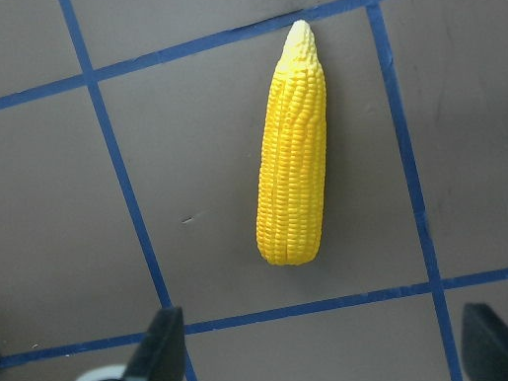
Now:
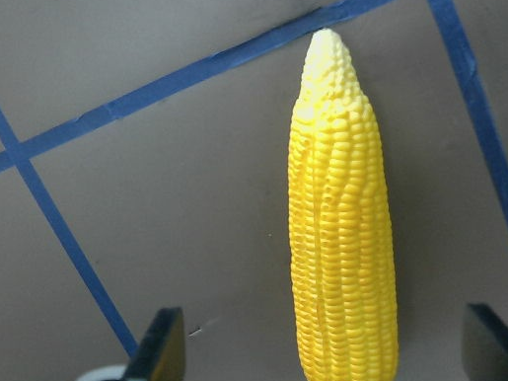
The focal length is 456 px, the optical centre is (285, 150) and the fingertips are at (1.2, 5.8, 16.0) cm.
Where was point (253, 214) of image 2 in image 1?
[239, 138]
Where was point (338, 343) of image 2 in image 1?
[282, 217]
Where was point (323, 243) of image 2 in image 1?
[281, 149]
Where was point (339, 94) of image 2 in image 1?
[304, 58]
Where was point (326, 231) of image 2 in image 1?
[284, 141]
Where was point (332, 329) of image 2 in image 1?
[280, 207]
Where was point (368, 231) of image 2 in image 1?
[309, 144]
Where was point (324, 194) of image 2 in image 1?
[286, 118]
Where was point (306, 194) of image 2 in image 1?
[275, 118]
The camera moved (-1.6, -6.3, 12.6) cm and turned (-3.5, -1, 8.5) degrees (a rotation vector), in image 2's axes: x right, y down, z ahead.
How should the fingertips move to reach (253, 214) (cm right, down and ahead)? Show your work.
In image 1: (239, 138)
Lens distortion: small
Without the rotation = (239, 138) rotated by (3.5, 1, -8.5) degrees = (244, 117)
Disparity in y = 117 - 214 = -97 px
Pixels from centre = 117 - 150 = -33 px
Depth = (focal length * move down - pixels from centre * move ahead) / disparity = (456 * (-6.3) - (-33) * 12.6) / (-97) = (-2872.8 - (-415.8)) / (-97) = -2457 / (-97) = 25.3 cm
Right of the camera = (x - centre x) * depth / focal length = (253 - 285) * 25.3 / 456 = -1.8 cm
Down from the camera = (y - centre y) * depth / focal length = (214 - 150) * 25.3 / 456 = 3.6 cm
From the fingertips = (right, down, depth) - fingertips = (-1.8, 3.6, 25.3) - (1.2, 5.8, 16.0) = (-3.0, -2.2, 9.3) cm
If I closed now, would that point be between the fingertips? no
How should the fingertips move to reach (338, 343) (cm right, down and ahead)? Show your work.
In image 1: (282, 217)
Lens distortion: small
Without the rotation = (282, 217) rotated by (3.5, 1, -8.5) degrees = (298, 188)
Disparity in y = 188 - 343 = -155 px
Pixels from centre = 188 - 150 = 38 px
Depth = (focal length * move down - pixels from centre * move ahead) / disparity = (456 * (-6.3) - 38 * 12.6) / (-155) = (-2872.8 - 478.8) / (-155) = -3351.6 / (-155) = 21.6 cm
Right of the camera = (x - centre x) * depth / focal length = (338 - 285) * 21.6 / 456 = 2.5 cm
Down from the camera = (y - centre y) * depth / focal length = (343 - 150) * 21.6 / 456 = 9.1 cm
From the fingertips = (right, down, depth) - fingertips = (2.5, 9.1, 21.6) - (1.2, 5.8, 16.0) = (1.3, 3.3, 5.6) cm
If I closed now, would that point be between the fingertips? no
